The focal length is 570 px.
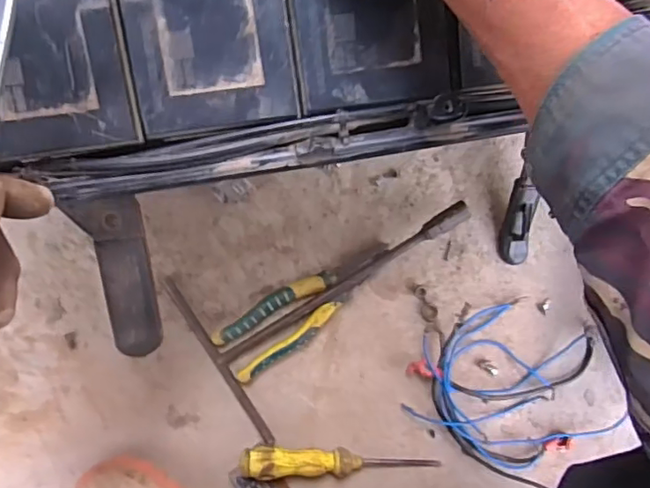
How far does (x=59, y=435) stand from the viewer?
561mm

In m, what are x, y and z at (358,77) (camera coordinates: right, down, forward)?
(0.021, -0.105, 0.360)

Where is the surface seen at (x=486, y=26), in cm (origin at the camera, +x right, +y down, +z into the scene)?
(8.0, -10.8, 28.1)

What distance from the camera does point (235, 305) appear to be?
571mm

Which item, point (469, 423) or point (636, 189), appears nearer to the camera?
point (636, 189)

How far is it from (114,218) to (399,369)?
0.326m

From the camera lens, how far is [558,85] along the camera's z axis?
26.4 cm

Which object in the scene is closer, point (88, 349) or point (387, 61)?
point (387, 61)

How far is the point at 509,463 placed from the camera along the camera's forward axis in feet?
1.936

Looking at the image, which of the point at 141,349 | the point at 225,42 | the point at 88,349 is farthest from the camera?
the point at 88,349

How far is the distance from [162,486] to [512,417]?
0.367 meters

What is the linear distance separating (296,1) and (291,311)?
309 mm

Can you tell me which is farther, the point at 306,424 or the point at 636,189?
the point at 306,424

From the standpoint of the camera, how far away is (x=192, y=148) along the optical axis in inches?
14.00

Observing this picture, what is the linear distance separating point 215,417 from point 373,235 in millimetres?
242

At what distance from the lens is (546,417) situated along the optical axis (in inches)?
23.87

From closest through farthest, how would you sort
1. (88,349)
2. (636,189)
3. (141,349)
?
1. (636,189)
2. (141,349)
3. (88,349)

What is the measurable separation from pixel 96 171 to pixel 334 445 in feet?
1.237

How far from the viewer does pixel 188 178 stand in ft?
1.178

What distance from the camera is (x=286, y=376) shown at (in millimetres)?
581

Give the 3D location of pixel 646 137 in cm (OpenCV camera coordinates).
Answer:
(13.9, -4.6, 24.4)

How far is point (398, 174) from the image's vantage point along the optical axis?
1.904 feet

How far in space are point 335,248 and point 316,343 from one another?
3.92 inches
